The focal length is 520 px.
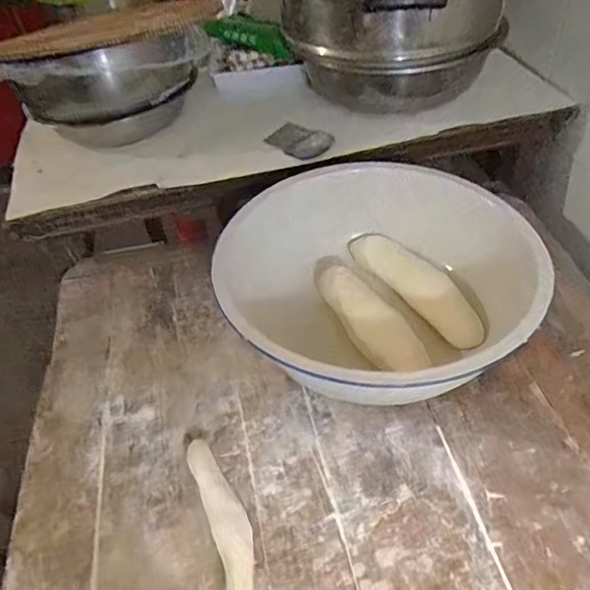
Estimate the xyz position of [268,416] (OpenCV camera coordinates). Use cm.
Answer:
(-3.2, 14.5, 62.5)

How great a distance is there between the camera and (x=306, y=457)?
58.7 centimetres

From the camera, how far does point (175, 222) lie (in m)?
0.819

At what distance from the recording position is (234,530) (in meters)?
0.506

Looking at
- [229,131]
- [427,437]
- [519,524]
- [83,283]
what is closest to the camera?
[519,524]

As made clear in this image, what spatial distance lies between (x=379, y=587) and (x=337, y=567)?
1.67 inches

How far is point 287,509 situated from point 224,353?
0.222 meters

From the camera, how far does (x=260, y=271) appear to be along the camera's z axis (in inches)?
29.44

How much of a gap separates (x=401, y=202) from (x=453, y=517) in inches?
16.01

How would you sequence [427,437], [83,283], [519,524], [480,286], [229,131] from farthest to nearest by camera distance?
[229,131]
[83,283]
[480,286]
[427,437]
[519,524]

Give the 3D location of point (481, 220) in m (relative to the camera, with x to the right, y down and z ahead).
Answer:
(0.244, -0.098, 0.685)

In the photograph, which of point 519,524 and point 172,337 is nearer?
point 519,524

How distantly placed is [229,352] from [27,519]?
28.8 centimetres

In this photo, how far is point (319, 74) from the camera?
0.798 m

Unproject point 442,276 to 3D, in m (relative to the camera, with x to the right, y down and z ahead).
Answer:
(0.192, -0.024, 0.680)

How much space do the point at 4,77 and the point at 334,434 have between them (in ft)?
2.159

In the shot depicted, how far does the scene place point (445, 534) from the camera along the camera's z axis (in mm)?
517

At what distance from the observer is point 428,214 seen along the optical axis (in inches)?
28.34

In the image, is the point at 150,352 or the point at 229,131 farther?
the point at 229,131

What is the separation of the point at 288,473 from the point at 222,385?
14.2 cm

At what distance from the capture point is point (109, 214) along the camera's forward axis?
78.7 cm

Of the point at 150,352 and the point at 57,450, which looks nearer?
the point at 57,450

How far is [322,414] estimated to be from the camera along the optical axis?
62.3cm
